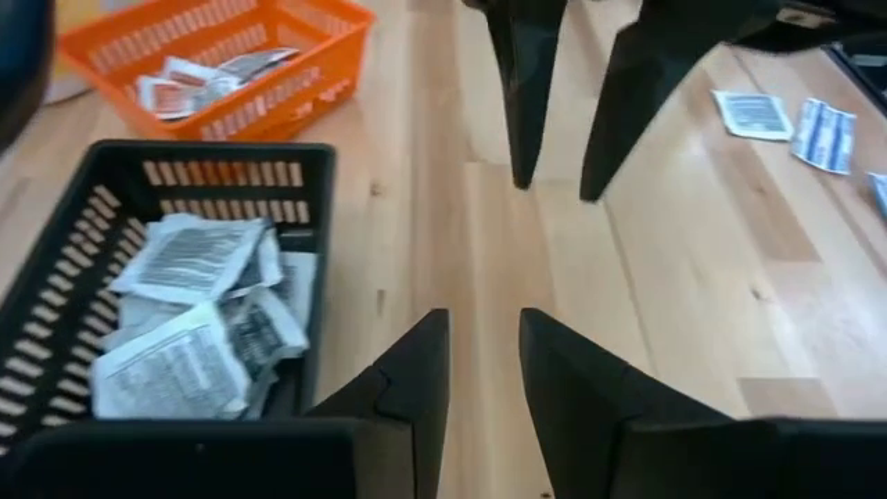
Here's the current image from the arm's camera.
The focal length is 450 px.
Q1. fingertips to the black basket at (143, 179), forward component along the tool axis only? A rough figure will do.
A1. 126 mm.

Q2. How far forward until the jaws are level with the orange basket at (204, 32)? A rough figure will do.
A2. 250 mm.

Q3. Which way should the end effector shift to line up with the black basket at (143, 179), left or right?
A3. Left.

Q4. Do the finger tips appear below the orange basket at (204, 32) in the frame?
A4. Yes.

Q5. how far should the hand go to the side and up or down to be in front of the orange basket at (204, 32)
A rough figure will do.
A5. 181 mm left / 95 mm up.

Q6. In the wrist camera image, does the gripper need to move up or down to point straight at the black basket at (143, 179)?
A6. Up.

